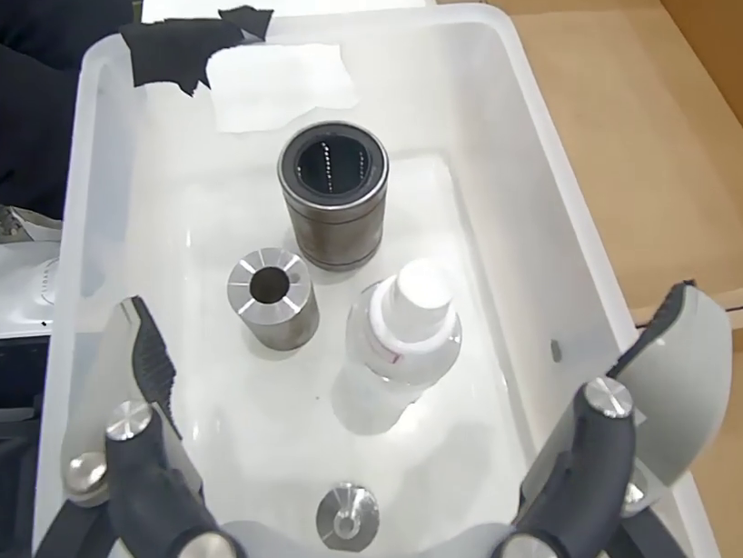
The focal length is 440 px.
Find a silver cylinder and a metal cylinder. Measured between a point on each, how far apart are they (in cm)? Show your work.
Silver cylinder: at (271, 288), depth: about 19.9 cm
Metal cylinder: at (331, 168), depth: about 21.9 cm
Offset across the image: about 6.5 cm
Depth offset = 21.9 - 19.9 = 2.0 cm
Straight-line distance = sqrt(offset across the image^2 + depth offset^2) = sqrt(6.5^2 + 2.0^2) = 6.8 cm
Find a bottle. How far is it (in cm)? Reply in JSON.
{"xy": [404, 332], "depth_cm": 11.8}
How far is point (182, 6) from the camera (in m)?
0.34
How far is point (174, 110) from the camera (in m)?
0.23
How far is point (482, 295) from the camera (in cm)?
25.1
